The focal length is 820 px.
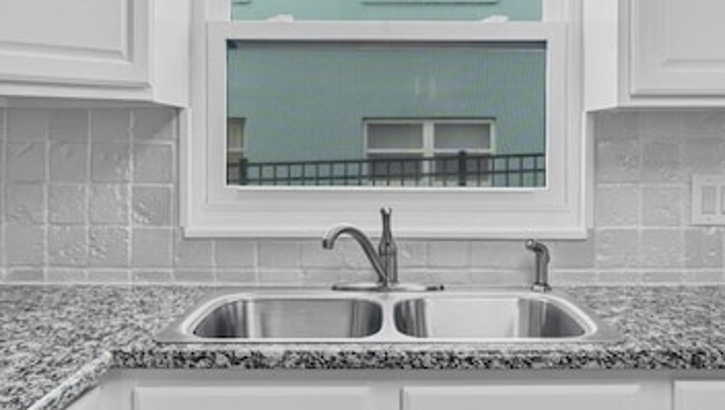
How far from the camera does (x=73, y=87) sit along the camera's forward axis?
69.8 inches

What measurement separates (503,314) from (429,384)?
543 millimetres

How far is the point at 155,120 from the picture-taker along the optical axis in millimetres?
2173

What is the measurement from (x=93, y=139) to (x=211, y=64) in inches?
14.2

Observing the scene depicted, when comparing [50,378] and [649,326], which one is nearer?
[50,378]

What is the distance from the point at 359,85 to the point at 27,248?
3.18 ft

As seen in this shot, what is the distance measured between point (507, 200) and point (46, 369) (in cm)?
126

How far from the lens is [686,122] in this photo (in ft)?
6.89

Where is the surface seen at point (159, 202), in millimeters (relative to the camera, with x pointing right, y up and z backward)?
(-532, 8, -2185)

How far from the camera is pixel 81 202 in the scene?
2.18m

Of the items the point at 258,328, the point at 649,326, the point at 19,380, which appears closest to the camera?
the point at 19,380

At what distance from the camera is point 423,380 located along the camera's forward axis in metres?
1.53

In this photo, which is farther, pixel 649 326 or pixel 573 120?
pixel 573 120

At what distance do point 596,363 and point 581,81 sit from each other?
2.96 ft

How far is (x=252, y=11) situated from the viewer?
223cm

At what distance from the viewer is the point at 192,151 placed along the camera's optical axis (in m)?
2.20

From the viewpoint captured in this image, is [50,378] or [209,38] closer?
[50,378]

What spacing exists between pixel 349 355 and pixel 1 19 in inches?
38.5

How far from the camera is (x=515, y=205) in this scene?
7.24 feet

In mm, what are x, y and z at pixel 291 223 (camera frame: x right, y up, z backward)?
(-189, -48, -2216)

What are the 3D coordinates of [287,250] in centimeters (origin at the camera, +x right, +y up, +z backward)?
(-20, -12, -217)

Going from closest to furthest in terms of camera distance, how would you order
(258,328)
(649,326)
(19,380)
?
(19,380) → (649,326) → (258,328)

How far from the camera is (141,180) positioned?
7.15ft
